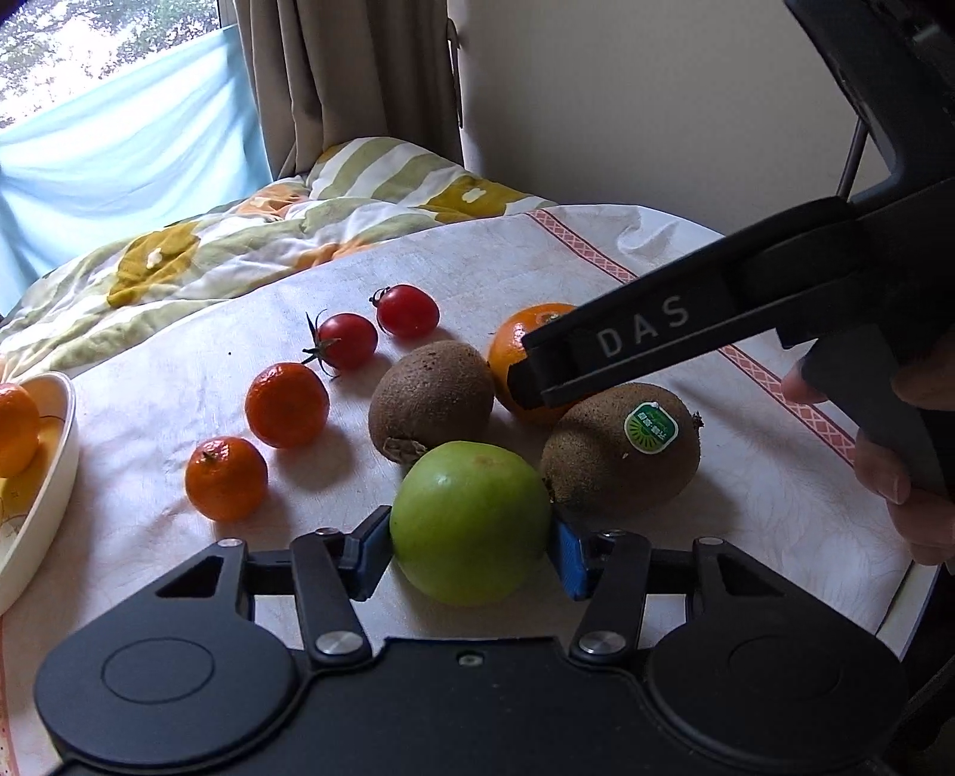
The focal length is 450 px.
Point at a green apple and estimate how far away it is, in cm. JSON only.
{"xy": [472, 510], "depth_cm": 11.6}
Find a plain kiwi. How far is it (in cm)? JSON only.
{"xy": [436, 397], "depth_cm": 16.9}
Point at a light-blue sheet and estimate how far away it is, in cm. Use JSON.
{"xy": [160, 144], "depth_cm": 94.5}
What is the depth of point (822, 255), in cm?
6.2
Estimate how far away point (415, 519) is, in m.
0.120
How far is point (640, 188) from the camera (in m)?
0.795
